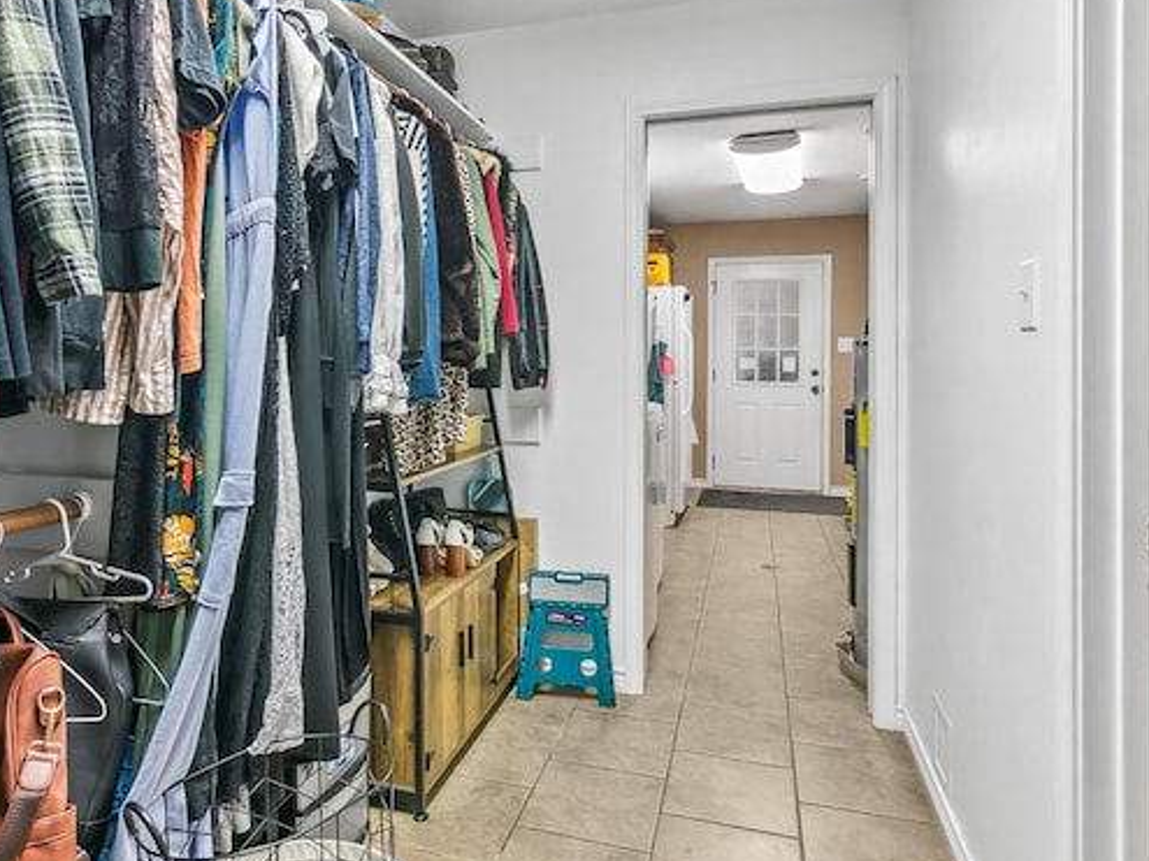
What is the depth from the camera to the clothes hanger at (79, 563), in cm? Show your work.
Edge pixels: (4, 581), (154, 581)
Physical size parallel to the image plane ~ 22.5 cm
Size in pixels = 154 - 4 = 150 px
Focal length ~ 760 px
Depth = focal length * physical size / size in pixels = 760 * 22.5 / 150 = 114.0 cm
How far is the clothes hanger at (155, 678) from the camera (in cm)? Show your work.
Edge pixels: (131, 634), (140, 707)
Physical size parallel to the image plane ~ 11.6 cm
Size in pixels = sqrt((140 - 131)**2 + (707 - 634)**2) = 74 px
Depth = focal length * physical size / size in pixels = 760 * 11.6 / 74 = 119.1 cm
